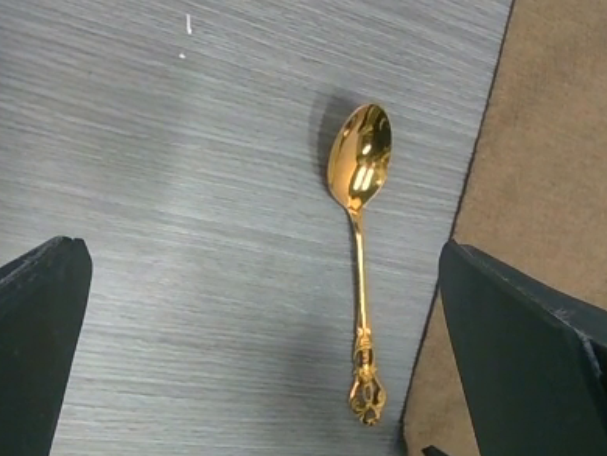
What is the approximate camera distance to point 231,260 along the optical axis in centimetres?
35.1

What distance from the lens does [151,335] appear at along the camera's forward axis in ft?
1.113

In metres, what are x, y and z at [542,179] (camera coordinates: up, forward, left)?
(0.035, 0.437, -0.169)

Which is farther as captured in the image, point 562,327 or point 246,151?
point 246,151

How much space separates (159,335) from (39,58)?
0.160 m

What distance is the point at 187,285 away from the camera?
1.126 ft

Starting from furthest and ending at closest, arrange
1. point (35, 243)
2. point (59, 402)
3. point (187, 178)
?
1. point (187, 178)
2. point (35, 243)
3. point (59, 402)

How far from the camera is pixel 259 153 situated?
0.348m

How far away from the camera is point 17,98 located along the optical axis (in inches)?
11.48

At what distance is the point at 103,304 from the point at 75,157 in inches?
3.12

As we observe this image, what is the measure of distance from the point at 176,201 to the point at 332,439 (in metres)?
0.183

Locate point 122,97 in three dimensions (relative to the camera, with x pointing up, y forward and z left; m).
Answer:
(0.069, 0.312, 0.095)

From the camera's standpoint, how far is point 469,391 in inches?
5.22

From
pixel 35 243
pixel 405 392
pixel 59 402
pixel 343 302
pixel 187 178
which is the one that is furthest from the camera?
pixel 405 392

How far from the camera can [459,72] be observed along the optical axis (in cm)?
39.6

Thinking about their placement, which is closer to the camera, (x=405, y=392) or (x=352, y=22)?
(x=352, y=22)

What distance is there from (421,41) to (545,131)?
0.120m

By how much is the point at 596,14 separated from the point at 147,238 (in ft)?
1.156

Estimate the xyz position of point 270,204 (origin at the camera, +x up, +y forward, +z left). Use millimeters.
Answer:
(14, 356, 20)

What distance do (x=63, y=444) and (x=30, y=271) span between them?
0.252m

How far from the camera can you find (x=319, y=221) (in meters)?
0.371

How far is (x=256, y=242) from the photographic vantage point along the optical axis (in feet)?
1.168
